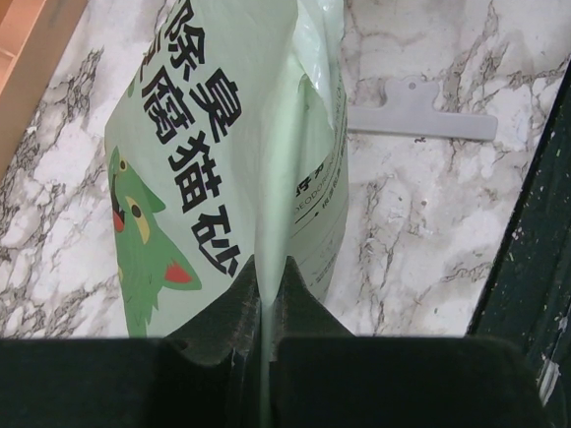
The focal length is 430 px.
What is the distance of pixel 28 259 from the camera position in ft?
1.16

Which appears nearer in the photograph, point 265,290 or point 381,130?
point 265,290

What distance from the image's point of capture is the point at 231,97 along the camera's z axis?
0.455ft

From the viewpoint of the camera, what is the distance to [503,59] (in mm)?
362

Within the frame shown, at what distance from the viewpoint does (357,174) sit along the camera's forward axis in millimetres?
354

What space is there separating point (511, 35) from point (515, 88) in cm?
4.8

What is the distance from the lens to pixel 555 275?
339mm

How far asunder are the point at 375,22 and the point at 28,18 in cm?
30.4

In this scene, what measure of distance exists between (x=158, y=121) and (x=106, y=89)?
0.23 m

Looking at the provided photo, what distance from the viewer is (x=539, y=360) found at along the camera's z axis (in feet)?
1.09

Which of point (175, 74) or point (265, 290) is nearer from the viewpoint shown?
point (265, 290)

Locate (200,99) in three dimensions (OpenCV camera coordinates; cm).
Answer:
(-3.0, -4.1, 15.3)

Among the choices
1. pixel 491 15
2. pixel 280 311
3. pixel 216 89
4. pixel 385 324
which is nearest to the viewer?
pixel 280 311

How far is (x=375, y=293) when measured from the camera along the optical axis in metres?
0.34

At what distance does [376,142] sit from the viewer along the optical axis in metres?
0.36

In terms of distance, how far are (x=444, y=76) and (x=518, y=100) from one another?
66mm

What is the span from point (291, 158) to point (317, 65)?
0.02m

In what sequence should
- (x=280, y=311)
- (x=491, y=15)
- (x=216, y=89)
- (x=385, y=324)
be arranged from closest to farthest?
(x=280, y=311) → (x=216, y=89) → (x=385, y=324) → (x=491, y=15)

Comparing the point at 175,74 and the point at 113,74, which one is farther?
the point at 113,74

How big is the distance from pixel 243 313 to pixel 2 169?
1.156 feet

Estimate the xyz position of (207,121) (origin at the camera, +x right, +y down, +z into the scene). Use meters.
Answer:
(-0.028, -0.033, 0.153)

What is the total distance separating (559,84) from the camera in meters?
0.36

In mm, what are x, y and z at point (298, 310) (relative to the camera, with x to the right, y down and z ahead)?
(3, 21, 94)
